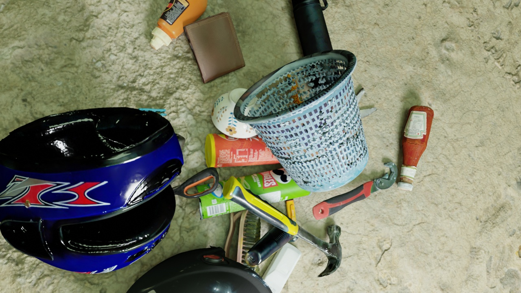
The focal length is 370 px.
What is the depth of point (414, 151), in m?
0.87
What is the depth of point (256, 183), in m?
0.73
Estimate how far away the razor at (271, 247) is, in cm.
74.8
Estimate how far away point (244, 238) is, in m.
0.74
